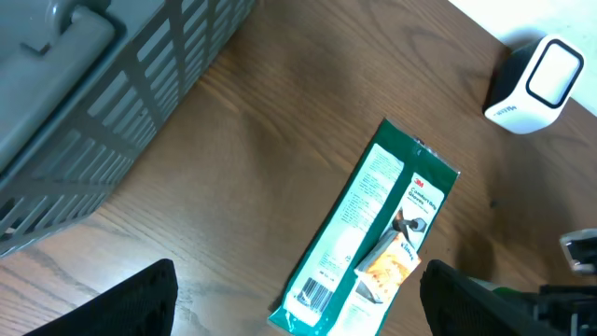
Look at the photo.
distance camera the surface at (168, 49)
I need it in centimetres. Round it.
18 centimeters

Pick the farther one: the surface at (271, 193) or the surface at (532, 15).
The surface at (532, 15)

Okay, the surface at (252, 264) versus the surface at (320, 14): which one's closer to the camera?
The surface at (252, 264)

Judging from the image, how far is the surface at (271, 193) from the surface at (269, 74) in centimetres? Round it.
15 centimeters

